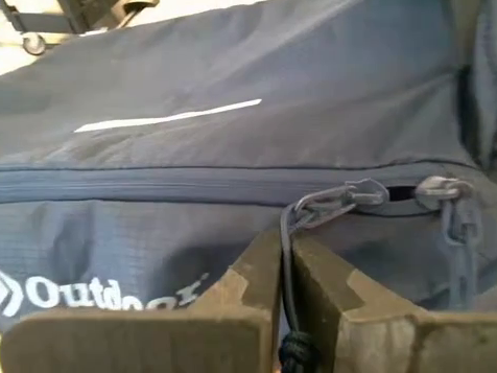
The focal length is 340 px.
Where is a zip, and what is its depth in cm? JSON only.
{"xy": [273, 188], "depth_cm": 10.8}
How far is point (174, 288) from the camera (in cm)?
11.2
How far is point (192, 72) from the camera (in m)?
0.267
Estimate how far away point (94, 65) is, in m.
0.305
